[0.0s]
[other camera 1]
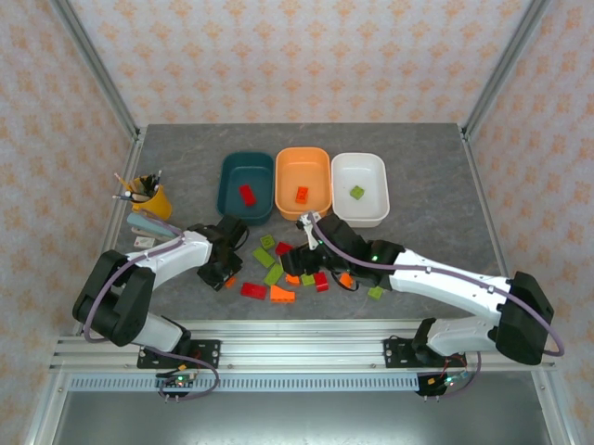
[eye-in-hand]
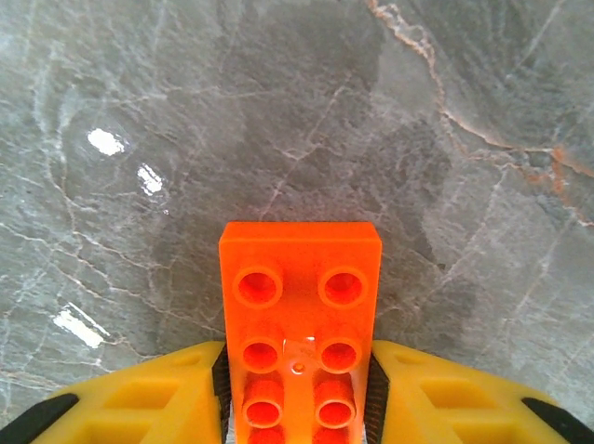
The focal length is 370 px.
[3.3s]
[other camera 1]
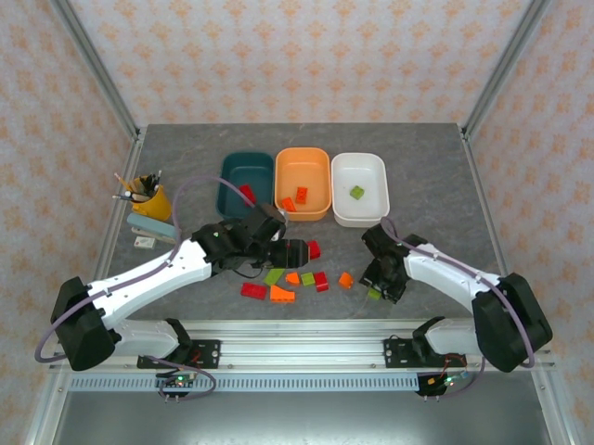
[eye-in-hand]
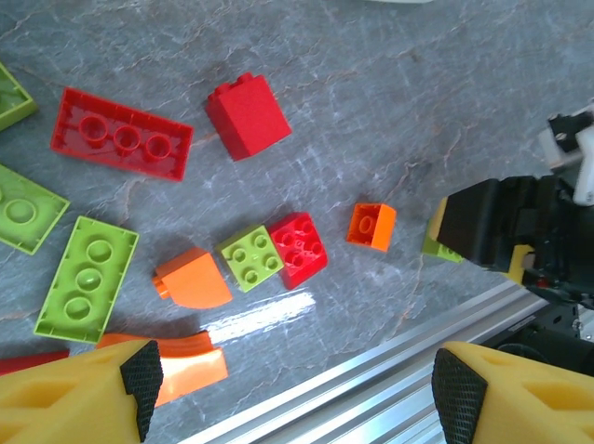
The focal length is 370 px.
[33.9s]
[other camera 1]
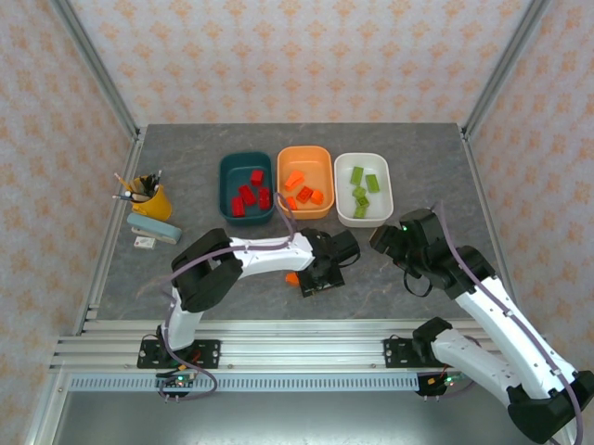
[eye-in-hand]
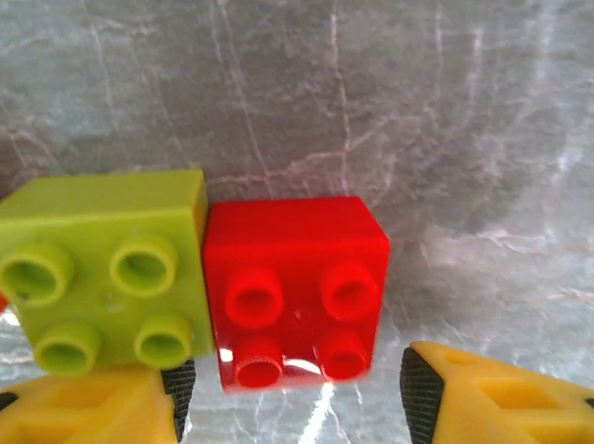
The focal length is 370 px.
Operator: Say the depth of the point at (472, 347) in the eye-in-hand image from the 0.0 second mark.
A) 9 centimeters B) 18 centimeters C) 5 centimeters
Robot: A
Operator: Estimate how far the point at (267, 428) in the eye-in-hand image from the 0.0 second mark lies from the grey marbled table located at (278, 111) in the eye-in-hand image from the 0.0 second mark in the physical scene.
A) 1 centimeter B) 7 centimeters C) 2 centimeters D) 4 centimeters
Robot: B
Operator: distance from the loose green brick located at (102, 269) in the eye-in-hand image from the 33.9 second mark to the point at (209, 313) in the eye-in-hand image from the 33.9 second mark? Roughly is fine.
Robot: 2 centimeters
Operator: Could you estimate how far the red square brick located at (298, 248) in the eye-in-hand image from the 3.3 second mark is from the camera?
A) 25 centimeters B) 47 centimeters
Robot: A
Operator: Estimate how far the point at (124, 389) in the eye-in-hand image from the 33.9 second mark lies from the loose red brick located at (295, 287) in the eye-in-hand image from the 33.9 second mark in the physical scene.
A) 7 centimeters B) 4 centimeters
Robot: B
